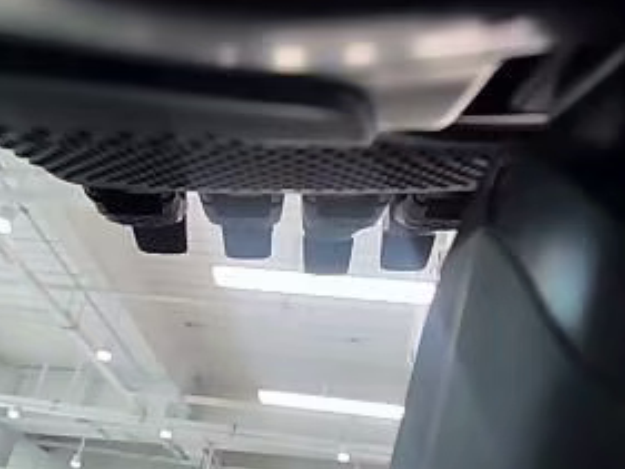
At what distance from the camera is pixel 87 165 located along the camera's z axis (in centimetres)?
7.8

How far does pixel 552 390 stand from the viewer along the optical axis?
1.89 inches

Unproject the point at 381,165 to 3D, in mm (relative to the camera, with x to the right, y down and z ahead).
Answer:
(7, -7, 68)

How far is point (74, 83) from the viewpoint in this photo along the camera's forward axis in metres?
0.052

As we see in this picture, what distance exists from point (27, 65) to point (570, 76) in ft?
0.131

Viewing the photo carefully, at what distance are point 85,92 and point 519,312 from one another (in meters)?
0.038

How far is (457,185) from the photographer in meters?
0.071

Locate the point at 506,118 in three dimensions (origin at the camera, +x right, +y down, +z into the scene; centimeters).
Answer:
(1.6, -0.9, 5.7)

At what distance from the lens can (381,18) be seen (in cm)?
4.7

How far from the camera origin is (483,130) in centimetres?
5.9

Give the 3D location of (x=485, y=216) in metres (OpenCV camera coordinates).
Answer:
(0.016, -0.001, 0.063)

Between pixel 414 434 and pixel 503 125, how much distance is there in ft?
0.107

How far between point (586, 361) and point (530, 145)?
0.020 meters

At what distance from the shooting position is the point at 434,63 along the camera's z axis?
1.97 inches

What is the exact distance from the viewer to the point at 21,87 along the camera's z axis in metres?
0.053

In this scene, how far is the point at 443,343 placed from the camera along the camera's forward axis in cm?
6.6

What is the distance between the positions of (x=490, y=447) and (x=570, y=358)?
0.010 m

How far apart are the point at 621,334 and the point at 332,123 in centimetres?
2.7
